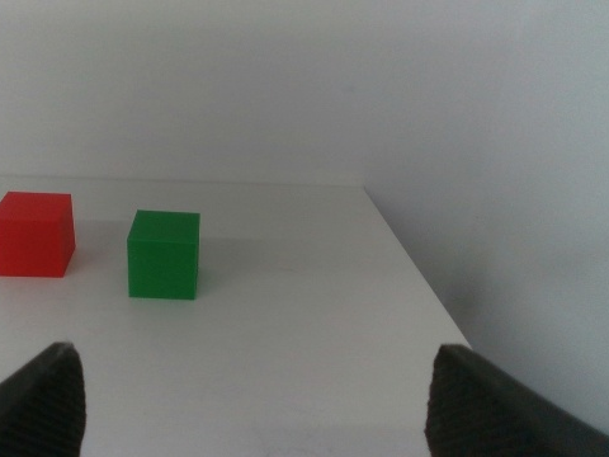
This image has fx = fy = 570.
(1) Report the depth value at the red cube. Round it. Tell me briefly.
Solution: 0.44 meters.
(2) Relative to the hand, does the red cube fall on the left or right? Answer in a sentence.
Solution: Pretty sure it's left.
